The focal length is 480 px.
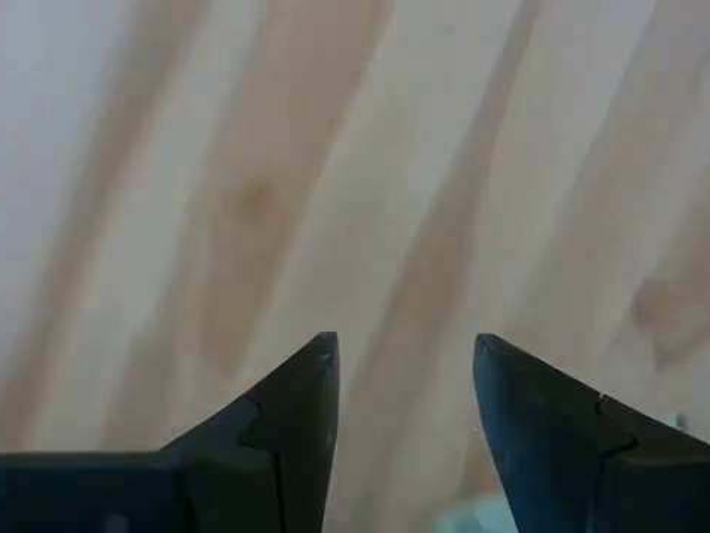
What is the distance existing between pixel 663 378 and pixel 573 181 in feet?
0.30

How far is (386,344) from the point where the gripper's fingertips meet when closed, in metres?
0.08

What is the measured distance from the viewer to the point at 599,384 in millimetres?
193

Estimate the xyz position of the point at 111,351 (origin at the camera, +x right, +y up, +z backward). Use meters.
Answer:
(-0.098, -0.034, -0.194)

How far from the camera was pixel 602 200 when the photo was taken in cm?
18.5

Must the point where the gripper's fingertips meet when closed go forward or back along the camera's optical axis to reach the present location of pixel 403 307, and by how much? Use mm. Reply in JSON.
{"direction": "forward", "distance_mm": 81}

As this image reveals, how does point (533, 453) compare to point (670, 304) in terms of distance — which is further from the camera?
point (670, 304)

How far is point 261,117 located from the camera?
0.18 m

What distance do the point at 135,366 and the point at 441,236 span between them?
0.438ft

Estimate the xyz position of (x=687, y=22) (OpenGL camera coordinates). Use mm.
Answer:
(125, 92, -177)

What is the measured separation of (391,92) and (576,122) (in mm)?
72

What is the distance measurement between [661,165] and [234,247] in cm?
17.0

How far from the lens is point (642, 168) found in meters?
0.18

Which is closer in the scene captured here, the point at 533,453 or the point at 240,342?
the point at 533,453

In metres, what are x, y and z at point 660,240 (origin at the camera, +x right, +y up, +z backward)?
(0.121, 0.010, -0.187)

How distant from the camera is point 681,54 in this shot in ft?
0.58

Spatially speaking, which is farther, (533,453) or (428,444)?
(428,444)

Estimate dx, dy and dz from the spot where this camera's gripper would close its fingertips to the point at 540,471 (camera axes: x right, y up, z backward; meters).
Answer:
(0.017, -0.012, 0.035)

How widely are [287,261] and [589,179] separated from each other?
122mm

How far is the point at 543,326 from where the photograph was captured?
19.1 cm

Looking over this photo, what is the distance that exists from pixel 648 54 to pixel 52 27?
8.81 inches

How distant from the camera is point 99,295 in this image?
19.1cm

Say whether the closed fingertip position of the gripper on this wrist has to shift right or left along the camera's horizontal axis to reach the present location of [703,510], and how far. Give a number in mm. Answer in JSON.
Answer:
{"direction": "right", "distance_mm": 20}

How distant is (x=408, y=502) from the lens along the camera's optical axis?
0.657 ft

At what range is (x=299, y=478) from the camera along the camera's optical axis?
0.07 m
